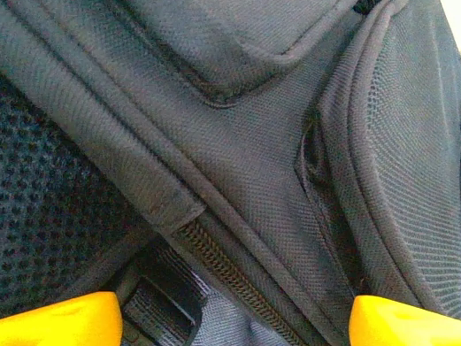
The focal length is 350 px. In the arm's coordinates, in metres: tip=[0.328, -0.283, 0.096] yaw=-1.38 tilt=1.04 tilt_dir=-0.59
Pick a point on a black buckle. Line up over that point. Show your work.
Black buckle: at (158, 317)
Spot straight below the gripper: (235, 312)
Error right in the picture ~ -0.012 m
Error up in the picture ~ -0.003 m
Picture right, in the arm's axes = (cos(yaw), sin(yaw)) = (cos(-1.38), sin(-1.38)) = (0.190, -0.982)
Picture up, in the arm's axes = (-sin(yaw), cos(yaw)) = (0.982, 0.190)
Move = error right * picture right + error up * picture up = -0.012 * (0.190, -0.982) + (-0.003) * (0.982, 0.190) = (-0.005, 0.011) m
Goal = tip + move = (0.328, -0.283) + (-0.005, 0.011) = (0.323, -0.272) m
Length of the move = sqrt((-0.005)**2 + 0.011**2) = 0.012 m
Lined up already (within 0.02 m)? 0.012 < 0.02, so yes
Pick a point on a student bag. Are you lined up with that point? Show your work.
Student bag: at (242, 144)
Spot straight below the gripper: (235, 312)
Error right in the picture ~ -0.004 m
Error up in the picture ~ 0.046 m
Picture right, in the arm's axes = (cos(yaw), sin(yaw)) = (cos(-1.38), sin(-1.38)) = (0.190, -0.982)
Picture up, in the arm's axes = (-sin(yaw), cos(yaw)) = (0.982, 0.190)
Move = error right * picture right + error up * picture up = -0.004 * (0.190, -0.982) + 0.046 * (0.982, 0.190) = (0.044, 0.013) m
Goal = tip + move = (0.328, -0.283) + (0.044, 0.013) = (0.372, -0.270) m
Length of the move = sqrt(0.044**2 + 0.013**2) = 0.046 m
Lined up (within 0.02 m)? 0.046 >= 0.02, so no
